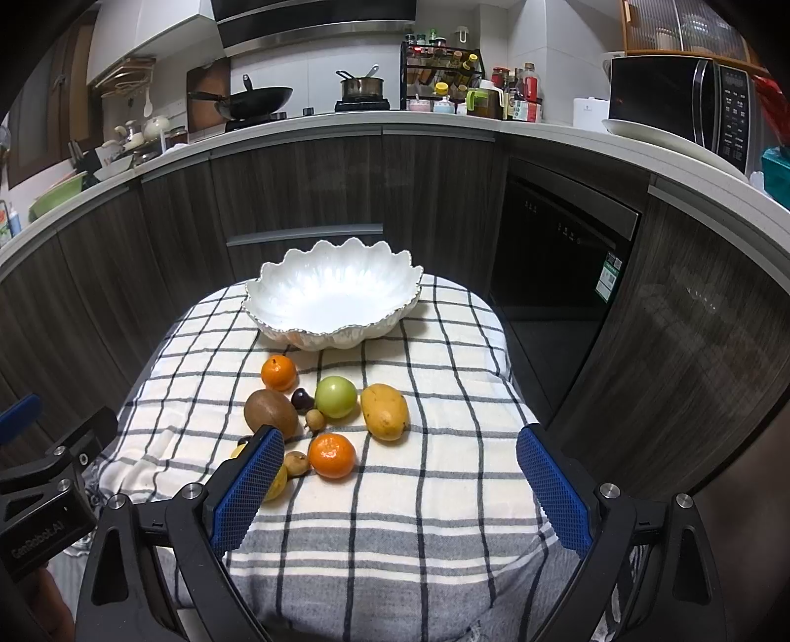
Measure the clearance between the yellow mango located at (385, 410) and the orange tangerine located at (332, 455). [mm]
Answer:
31
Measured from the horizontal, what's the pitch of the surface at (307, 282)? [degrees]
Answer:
38
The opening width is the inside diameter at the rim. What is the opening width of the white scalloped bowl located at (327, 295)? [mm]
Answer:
272
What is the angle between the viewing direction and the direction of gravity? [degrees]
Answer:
54
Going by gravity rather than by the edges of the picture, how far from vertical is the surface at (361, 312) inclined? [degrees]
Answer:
88
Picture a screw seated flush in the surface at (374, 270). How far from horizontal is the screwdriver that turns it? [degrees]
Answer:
44
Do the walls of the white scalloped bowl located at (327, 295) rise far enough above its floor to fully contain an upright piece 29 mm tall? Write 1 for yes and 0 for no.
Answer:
1
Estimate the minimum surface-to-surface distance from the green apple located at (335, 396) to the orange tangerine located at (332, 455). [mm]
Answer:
37
